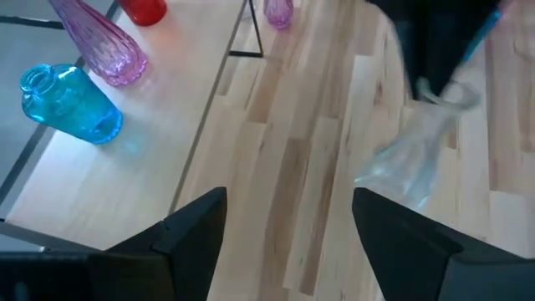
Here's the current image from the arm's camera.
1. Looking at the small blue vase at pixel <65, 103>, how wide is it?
Approx. 2.7 in
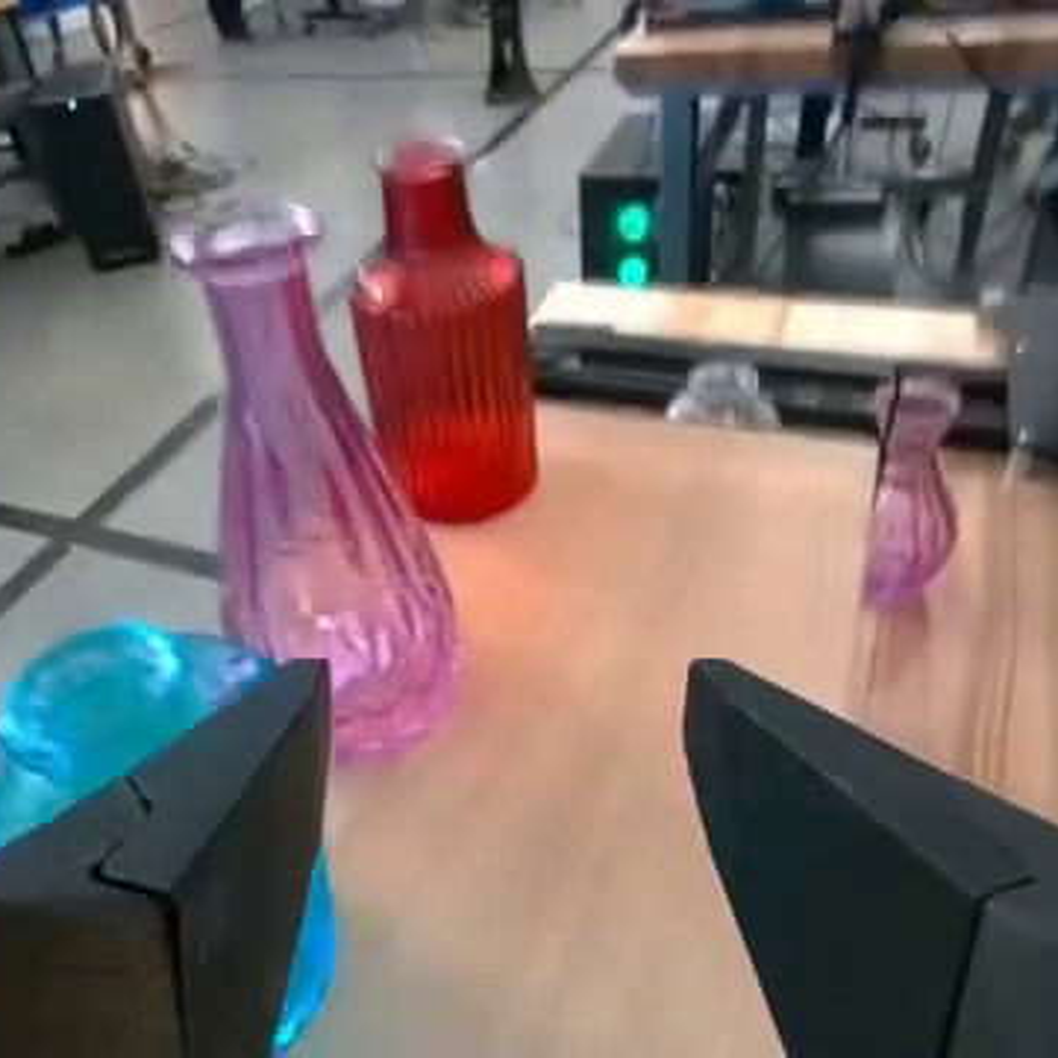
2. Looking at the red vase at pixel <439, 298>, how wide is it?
Approx. 2.2 in
